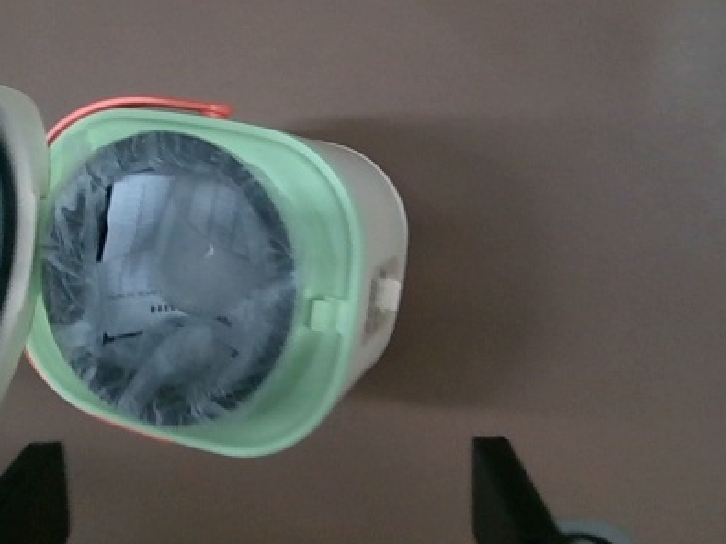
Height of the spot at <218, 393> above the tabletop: 181 mm
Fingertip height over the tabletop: 332 mm
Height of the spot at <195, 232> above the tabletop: 181 mm
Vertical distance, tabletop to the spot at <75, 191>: 192 mm
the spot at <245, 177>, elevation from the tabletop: 181 mm
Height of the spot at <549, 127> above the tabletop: 0 mm
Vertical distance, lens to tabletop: 475 mm
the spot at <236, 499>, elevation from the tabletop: 0 mm
